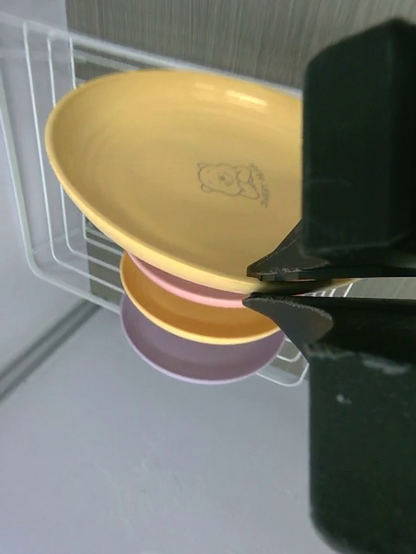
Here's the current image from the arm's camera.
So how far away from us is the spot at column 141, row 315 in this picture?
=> ~0.399m
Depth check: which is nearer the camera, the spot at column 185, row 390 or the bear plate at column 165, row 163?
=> The bear plate at column 165, row 163
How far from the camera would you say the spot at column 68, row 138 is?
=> ~0.160m
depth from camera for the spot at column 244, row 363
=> ~0.358m
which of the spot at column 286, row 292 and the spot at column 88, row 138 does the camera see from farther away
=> The spot at column 88, row 138
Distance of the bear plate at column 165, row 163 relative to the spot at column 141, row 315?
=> ~0.248m
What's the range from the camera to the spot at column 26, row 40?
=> ~0.349m
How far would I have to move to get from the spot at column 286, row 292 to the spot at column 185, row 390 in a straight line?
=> ~0.447m
